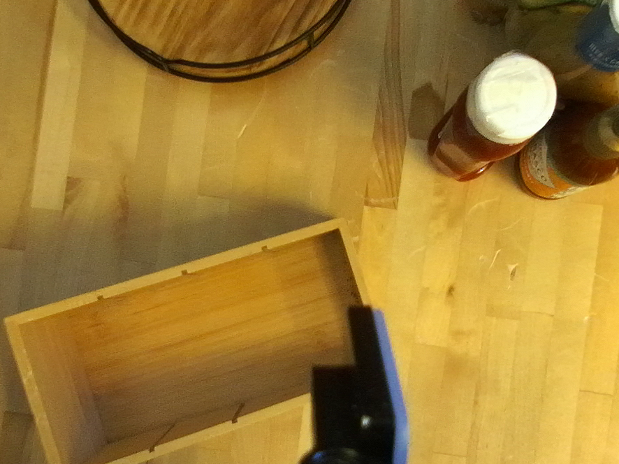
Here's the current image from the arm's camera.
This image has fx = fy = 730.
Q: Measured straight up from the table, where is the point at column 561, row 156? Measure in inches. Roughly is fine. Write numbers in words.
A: Four inches
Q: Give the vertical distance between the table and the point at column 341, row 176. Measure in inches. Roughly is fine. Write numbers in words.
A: Zero inches
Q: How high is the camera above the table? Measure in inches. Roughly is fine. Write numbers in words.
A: Twenty-four inches
